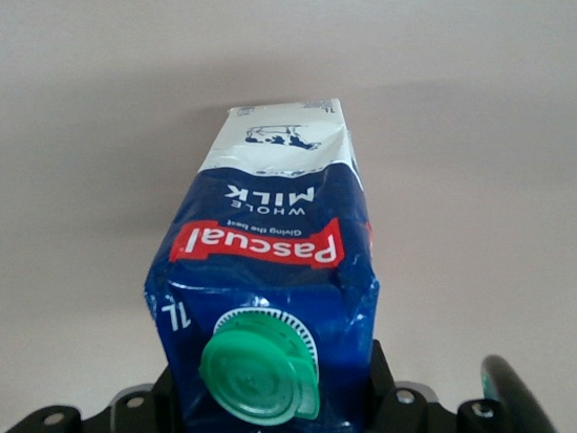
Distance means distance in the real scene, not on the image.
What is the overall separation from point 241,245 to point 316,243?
0.078 feet

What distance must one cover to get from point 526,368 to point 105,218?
585 millimetres

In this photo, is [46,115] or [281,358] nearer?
[281,358]

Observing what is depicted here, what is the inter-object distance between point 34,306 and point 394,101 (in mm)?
495

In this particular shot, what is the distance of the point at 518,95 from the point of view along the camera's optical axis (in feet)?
1.28

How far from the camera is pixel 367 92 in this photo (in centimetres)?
39.4

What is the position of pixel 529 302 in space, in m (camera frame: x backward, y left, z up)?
(-0.504, -0.308, -0.110)

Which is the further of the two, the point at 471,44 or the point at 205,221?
the point at 471,44

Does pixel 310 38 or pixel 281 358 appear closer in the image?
pixel 281 358

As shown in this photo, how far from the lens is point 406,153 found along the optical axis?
42.0cm

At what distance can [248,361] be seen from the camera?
0.11 m

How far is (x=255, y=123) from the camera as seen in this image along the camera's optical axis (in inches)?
9.77

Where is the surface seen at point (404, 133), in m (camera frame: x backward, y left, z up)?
(-0.411, -0.119, 0.085)

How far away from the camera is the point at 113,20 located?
14.63 inches

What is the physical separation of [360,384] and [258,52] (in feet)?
1.10

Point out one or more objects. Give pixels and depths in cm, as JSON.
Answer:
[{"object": "green cap", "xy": [260, 375], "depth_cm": 10.9}]

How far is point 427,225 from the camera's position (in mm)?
457

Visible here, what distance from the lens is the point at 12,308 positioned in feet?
1.71
